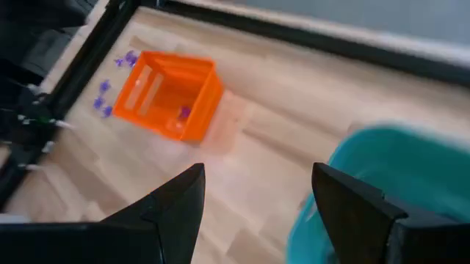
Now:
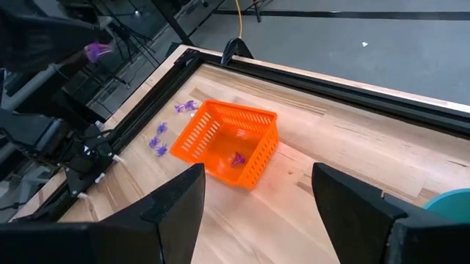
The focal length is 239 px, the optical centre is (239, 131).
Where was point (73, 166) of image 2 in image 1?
[12, 138]
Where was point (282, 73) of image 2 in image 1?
[224, 13]
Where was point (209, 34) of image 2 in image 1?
out of view
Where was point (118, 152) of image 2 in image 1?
[61, 116]
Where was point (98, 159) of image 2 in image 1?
[40, 127]
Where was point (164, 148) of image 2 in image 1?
[110, 108]
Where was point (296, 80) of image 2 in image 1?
[238, 20]
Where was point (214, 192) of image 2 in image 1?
[165, 148]
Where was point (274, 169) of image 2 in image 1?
[221, 118]
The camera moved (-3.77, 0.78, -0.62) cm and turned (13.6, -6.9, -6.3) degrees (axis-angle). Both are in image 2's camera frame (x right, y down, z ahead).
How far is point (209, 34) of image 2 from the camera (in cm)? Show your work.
Same point in image 1: out of view, so can't triangulate
Depth: about 266.4 cm
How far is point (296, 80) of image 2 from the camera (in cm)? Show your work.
Same point in image 1: (238, 20)
Lens distortion: small
Without the rotation = (238, 20) rotated by (-13.6, 6.9, 6.3) degrees = (274, 85)
Disparity in x = 274 - 296 = -22 px
Pixels from centre = 274 - 239 = 35 px
Depth = (focal length * move right - pixels from centre * move ahead) / disparity = (239 * (-3.77) - 35 * (-0.62)) / (-22) = (-901.03 - (-21.7)) / (-22) = -879.33 / (-22) = 40.0 cm
